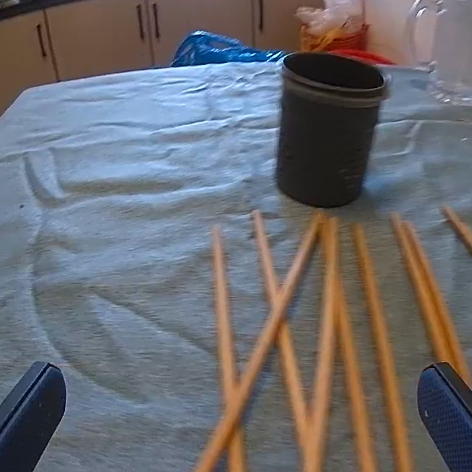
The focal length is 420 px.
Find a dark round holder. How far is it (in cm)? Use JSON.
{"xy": [328, 136], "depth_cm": 27.6}
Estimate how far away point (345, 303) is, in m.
0.244
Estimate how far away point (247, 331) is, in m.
0.233
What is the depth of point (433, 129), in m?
0.425
